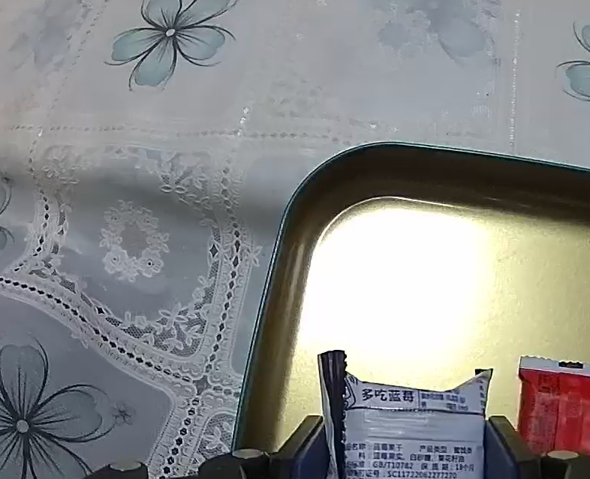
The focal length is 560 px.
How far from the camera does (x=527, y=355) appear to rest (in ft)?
0.65

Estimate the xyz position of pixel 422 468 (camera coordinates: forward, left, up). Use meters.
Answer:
(0.134, -0.032, -0.059)

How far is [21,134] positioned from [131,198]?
9.2 cm

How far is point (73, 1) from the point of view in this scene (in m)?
0.34

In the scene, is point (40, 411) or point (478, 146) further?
point (478, 146)

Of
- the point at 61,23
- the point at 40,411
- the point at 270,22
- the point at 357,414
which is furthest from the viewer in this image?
the point at 61,23

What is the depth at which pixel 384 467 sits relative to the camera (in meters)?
0.14

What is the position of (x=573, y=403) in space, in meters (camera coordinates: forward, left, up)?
(0.180, -0.101, -0.060)

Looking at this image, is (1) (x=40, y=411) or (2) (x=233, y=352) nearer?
(1) (x=40, y=411)

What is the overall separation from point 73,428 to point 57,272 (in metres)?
0.11

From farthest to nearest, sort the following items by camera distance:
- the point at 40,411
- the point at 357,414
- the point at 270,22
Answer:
the point at 270,22, the point at 40,411, the point at 357,414

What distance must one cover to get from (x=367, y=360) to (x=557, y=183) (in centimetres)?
10.1

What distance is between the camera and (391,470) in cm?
13.5

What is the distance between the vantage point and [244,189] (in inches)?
10.13

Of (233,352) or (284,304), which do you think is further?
(233,352)

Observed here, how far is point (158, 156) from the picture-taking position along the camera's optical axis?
273 mm

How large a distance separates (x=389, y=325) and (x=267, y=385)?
0.05m

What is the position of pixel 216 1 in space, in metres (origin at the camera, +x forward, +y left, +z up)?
(0.308, 0.051, 0.139)

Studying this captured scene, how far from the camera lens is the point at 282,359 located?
0.701 feet

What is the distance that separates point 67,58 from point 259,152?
0.514 feet

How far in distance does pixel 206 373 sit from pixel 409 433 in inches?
5.95

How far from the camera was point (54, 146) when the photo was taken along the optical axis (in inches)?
11.50

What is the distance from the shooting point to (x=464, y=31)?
0.879ft
